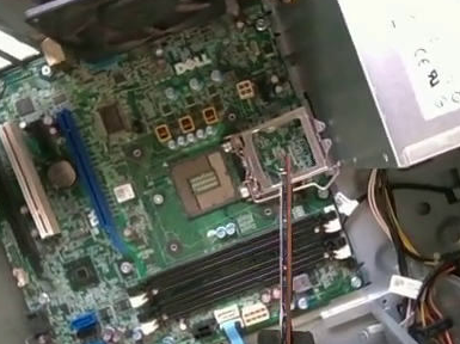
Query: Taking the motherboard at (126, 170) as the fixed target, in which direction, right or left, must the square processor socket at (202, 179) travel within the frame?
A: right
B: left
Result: B
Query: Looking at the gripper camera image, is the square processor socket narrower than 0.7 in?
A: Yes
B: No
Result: B
